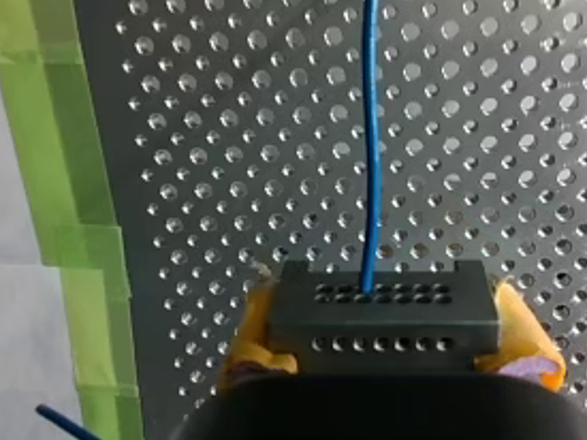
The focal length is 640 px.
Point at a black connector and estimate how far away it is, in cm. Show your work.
Location: (383, 306)
Endpoints: (267, 317), (496, 317)
Size in the image = 496 - 267 = 229 px
True size ≈ 4.2 cm
Depth = focal length · true size / size in the image = 640 · 4.2 / 229 = 11.7 cm
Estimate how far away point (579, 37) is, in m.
0.323
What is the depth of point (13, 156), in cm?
36.5
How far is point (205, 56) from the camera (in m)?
0.339
